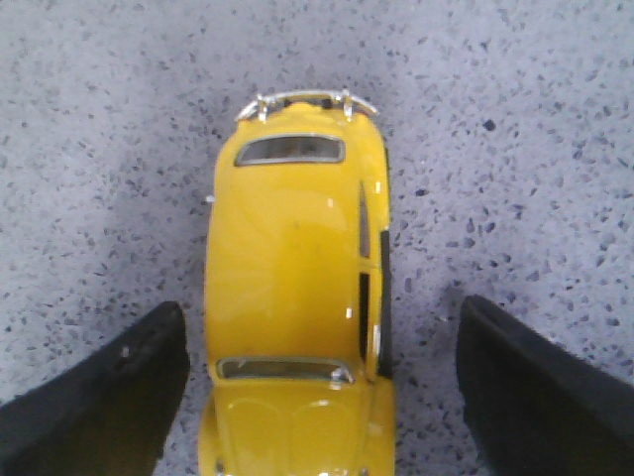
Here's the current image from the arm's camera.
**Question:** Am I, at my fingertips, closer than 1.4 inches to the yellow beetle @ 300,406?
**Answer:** yes

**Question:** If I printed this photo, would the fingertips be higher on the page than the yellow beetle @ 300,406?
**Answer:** yes

